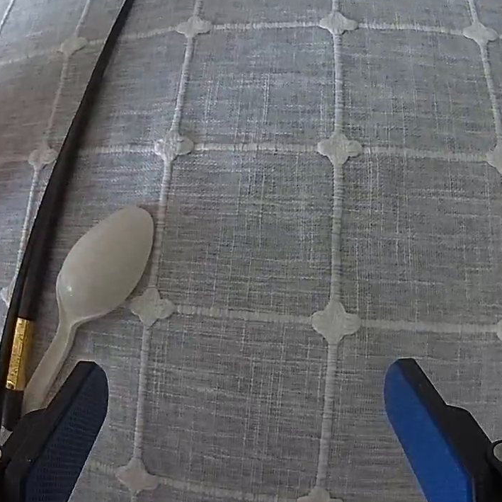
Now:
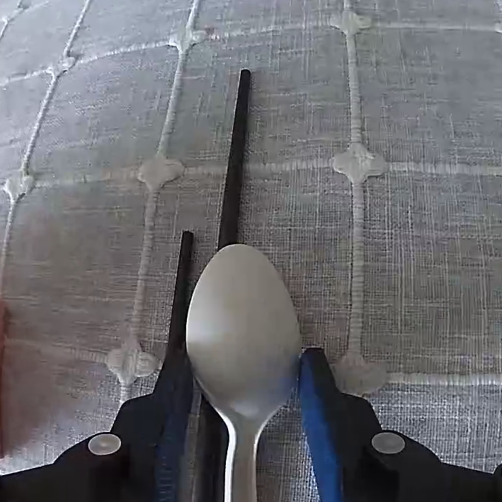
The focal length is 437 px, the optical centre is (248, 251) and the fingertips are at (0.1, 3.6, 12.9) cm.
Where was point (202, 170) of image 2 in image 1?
[99, 42]
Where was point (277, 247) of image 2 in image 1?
[136, 79]
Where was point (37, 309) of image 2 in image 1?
out of view
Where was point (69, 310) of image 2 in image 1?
[8, 135]
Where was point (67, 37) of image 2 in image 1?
out of view
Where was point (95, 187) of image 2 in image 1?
[33, 60]
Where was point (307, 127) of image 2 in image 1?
[167, 10]
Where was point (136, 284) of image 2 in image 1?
[51, 111]
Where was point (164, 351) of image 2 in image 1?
[62, 146]
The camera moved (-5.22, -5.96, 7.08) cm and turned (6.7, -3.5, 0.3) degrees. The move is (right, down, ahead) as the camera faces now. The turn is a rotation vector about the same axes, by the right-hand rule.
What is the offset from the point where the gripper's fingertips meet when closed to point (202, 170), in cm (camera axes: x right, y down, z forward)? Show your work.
Same point in image 1: (99, 42)
Lens distortion: too large to triangulate
Depth ≈ 15.4 cm
Right of the camera = (x − centre x) × depth ÷ focal length = (202 − 248) × 15.4 ÷ 437 = -1.6 cm
Down from the camera = (y − centre y) × depth ÷ focal length = (170 − 251) × 15.4 ÷ 437 = -2.9 cm
From the fingertips = (right, down, depth) − fingertips = (-1.6, -2.9, 15.4) − (0.1, 3.6, 12.9) = (-1.7, -6.5, 2.5) cm
Would the fingertips close on that exact spot? no
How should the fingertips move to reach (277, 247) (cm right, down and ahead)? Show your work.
Same point in image 1: (136, 79)
Lens distortion: too large to triangulate
Depth ≈ 13.9 cm
Right of the camera = (x − centre x) × depth ÷ focal length = (277 − 248) × 13.9 ÷ 437 = 0.9 cm
Down from the camera = (y − centre y) × depth ÷ focal length = (247 − 251) × 13.9 ÷ 437 = -0.1 cm
From the fingertips = (right, down, depth) − fingertips = (0.9, -0.1, 13.9) − (0.1, 3.6, 12.9) = (0.8, -3.7, 1.0) cm
Would the fingertips close on that exact spot? no
